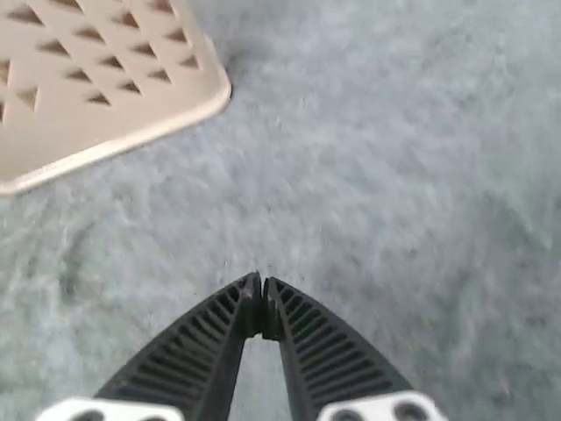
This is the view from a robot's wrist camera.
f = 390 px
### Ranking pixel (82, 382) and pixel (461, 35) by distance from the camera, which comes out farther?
pixel (461, 35)

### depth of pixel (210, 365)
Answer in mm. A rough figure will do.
90 mm

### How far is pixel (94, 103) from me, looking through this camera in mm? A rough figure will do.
202 mm

